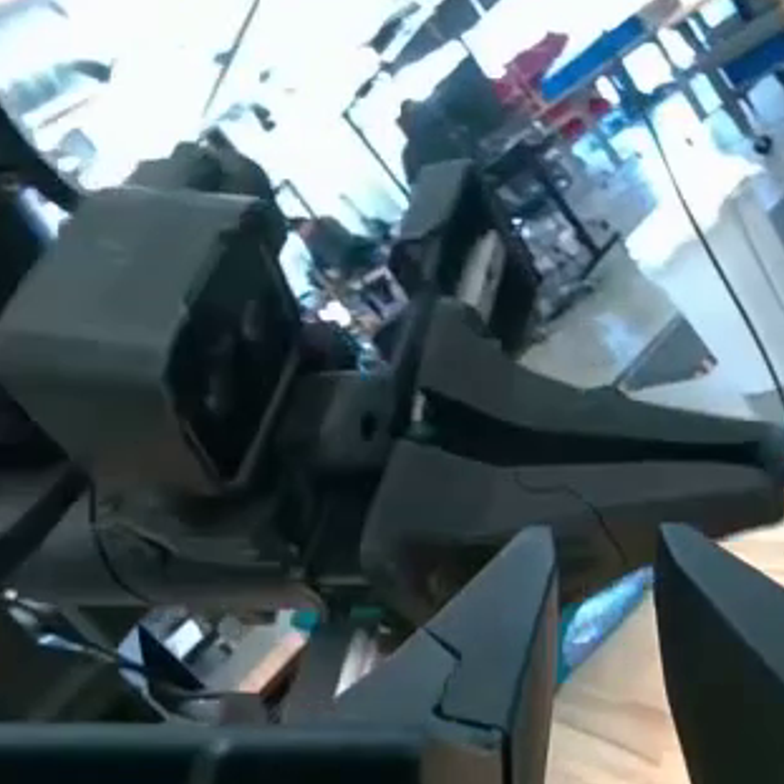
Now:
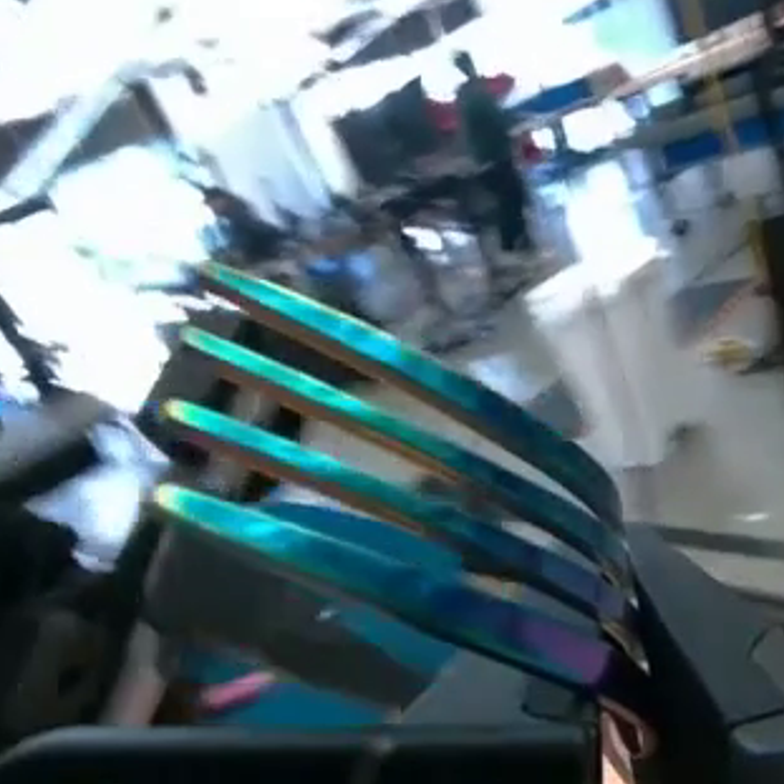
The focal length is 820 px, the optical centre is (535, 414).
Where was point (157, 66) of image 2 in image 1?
[226, 111]
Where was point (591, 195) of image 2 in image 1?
[663, 133]
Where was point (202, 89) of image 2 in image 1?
[271, 123]
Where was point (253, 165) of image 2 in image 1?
[332, 184]
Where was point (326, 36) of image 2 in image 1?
[374, 41]
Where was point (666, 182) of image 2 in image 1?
[739, 101]
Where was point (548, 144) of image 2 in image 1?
[610, 93]
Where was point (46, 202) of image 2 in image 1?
hidden
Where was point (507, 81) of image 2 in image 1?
[558, 39]
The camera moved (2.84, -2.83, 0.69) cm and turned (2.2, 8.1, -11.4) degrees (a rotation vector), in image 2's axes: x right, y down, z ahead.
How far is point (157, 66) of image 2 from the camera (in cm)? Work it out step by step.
In image 1: (226, 111)
Lens distortion: small
Without the rotation = (226, 111) rotated by (-2.2, -8.1, 11.4) degrees = (160, 60)
Disparity in y = 60 − 66 = -6 px, too small to triangulate
Depth by eye ≈ 441.8 cm
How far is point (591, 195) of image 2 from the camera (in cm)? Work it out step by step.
In image 1: (663, 133)
Lens distortion: small
Without the rotation = (663, 133) rotated by (-2.2, -8.1, 11.4) degrees = (594, 190)
Disparity in y = 190 − 195 = -5 px, too small to triangulate
Depth by eye ≈ 448.9 cm
